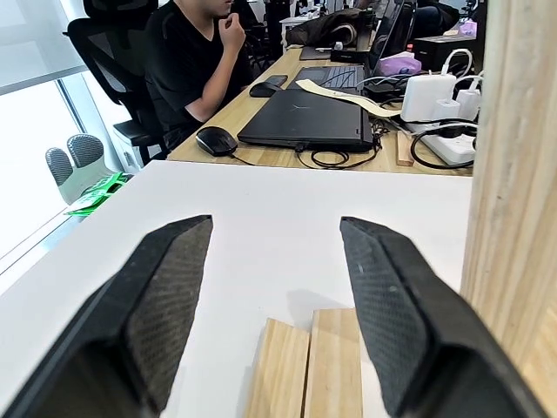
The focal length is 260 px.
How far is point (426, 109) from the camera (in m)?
0.499
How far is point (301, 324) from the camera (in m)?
0.233
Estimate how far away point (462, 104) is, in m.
0.461
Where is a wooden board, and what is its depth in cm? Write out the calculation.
Position in the image: (333, 391)
Edges: (308, 363), (360, 363)
Size in the image = 360 - 308 = 52 px
Actual size ≈ 3.8 cm
Distance = focal length · actual size / size in the image = 260 · 3.8 / 52 = 19.0 cm
